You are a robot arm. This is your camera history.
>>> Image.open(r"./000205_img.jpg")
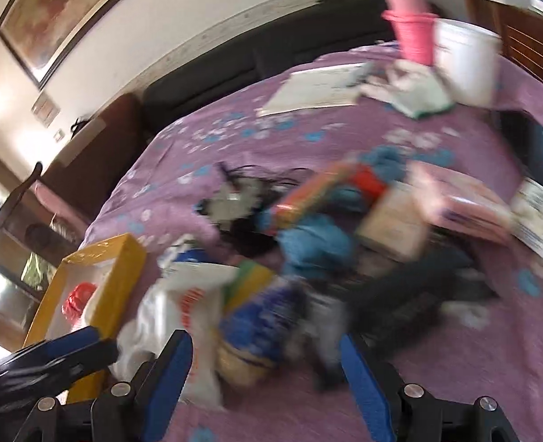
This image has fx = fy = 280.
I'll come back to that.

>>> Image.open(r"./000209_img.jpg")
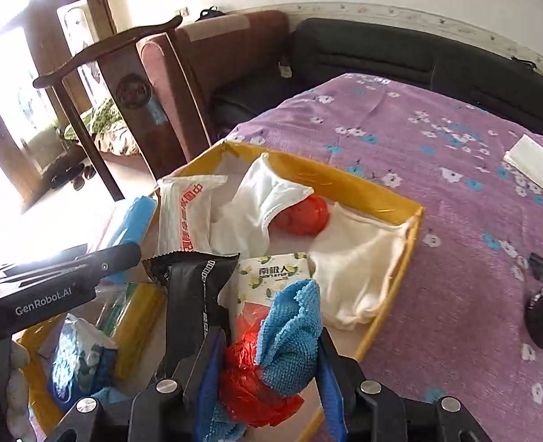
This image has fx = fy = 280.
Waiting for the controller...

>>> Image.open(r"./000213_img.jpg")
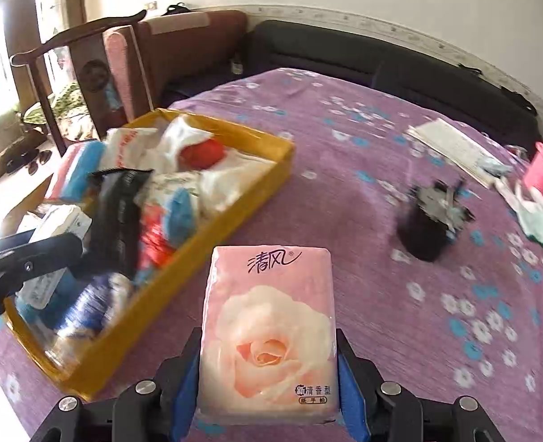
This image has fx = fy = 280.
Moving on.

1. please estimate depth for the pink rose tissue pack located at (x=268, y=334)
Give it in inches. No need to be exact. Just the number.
4
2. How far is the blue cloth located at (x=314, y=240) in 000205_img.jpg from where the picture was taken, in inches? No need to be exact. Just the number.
7
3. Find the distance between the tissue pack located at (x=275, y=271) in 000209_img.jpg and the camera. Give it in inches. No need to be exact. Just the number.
8
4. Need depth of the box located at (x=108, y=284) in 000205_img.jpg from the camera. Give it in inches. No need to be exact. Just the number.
11
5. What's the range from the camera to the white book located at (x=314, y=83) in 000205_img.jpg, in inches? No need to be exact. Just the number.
19
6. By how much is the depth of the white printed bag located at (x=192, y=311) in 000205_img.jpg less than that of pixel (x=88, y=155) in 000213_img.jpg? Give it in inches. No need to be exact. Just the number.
3
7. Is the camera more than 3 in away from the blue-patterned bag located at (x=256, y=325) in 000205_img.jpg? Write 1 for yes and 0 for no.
1
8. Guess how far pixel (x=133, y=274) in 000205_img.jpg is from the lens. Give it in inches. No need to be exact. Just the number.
12
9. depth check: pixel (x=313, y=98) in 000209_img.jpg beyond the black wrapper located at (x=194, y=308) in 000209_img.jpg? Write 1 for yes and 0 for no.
1
